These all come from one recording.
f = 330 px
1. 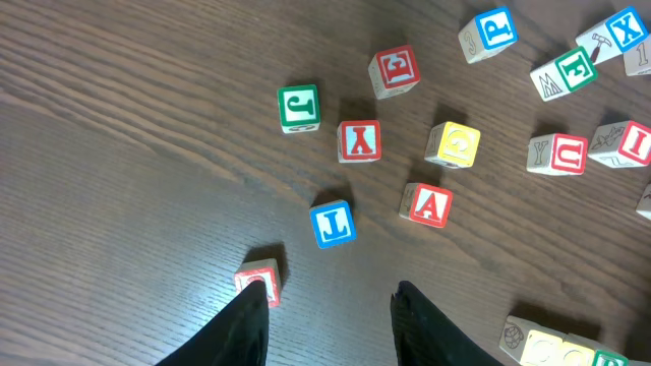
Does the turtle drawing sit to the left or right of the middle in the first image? right
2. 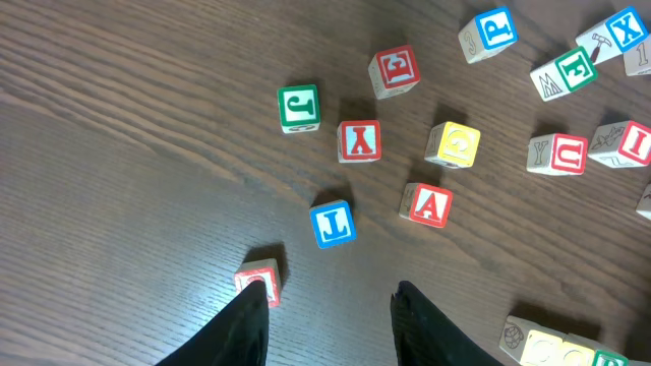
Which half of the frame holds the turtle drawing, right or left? right
